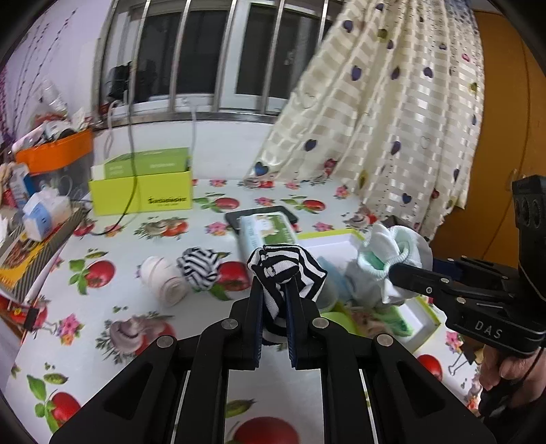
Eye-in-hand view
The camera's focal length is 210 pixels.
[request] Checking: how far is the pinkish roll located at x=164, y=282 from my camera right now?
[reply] 0.241 m
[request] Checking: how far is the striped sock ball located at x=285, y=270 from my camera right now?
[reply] 0.106 m
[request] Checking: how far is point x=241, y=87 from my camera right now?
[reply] 0.566 m
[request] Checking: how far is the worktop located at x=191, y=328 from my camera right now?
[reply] 0.237 m
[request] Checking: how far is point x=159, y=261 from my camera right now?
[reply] 0.265 m
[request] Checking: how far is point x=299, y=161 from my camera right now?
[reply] 0.629 m
